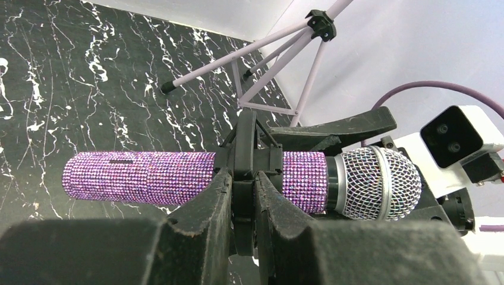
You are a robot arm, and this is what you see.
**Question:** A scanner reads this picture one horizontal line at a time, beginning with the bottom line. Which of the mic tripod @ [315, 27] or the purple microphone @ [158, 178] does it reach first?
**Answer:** the purple microphone

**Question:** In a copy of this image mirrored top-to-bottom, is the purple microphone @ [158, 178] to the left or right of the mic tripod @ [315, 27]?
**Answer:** left

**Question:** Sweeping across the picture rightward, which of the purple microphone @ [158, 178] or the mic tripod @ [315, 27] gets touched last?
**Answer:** the mic tripod

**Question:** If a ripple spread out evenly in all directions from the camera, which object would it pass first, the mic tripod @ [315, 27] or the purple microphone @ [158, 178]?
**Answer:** the purple microphone

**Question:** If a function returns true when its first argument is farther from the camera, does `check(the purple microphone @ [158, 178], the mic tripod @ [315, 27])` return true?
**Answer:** no

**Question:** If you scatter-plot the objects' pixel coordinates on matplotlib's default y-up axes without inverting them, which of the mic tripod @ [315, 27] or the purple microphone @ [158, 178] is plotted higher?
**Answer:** the purple microphone

